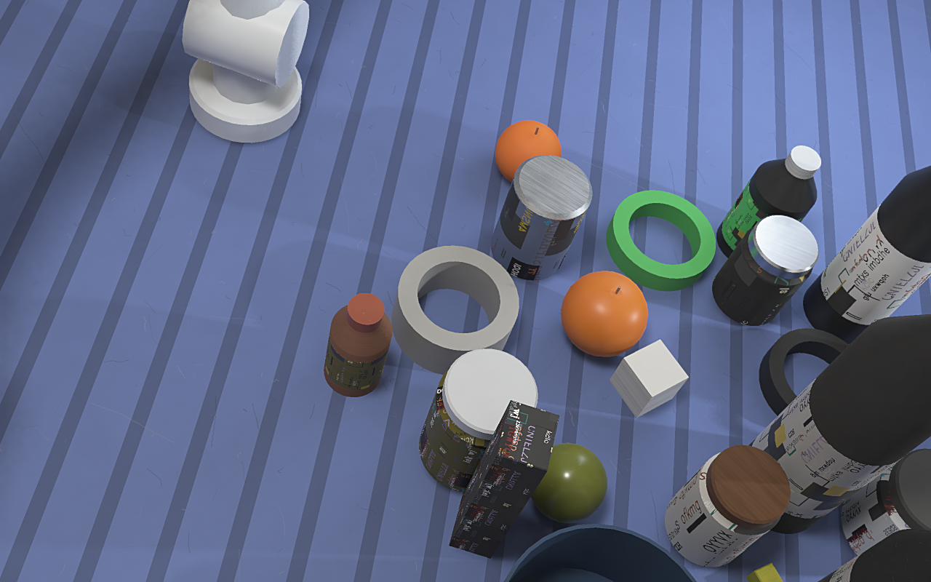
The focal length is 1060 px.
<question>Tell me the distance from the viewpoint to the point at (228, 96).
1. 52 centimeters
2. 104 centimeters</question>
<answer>2</answer>
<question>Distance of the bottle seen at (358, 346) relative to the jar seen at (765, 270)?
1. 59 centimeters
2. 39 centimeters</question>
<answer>2</answer>
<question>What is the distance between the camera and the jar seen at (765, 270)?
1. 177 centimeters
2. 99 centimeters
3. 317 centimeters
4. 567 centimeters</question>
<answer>2</answer>
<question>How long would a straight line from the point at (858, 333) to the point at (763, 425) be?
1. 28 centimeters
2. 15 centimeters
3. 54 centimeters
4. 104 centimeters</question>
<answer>2</answer>
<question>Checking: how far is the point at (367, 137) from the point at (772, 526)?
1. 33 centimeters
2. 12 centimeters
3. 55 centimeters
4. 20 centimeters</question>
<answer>3</answer>
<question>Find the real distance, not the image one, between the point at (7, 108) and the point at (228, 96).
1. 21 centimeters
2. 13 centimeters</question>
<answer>1</answer>
